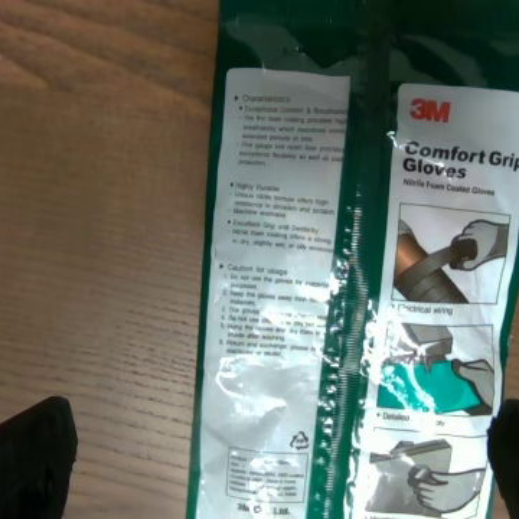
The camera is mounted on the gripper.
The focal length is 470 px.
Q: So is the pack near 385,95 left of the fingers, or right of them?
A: Right.
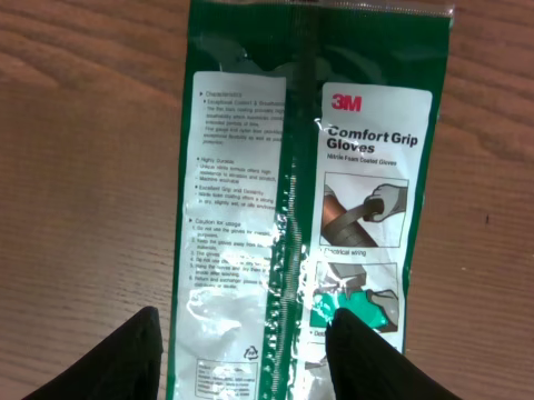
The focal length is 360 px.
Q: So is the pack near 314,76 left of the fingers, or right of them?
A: Right.
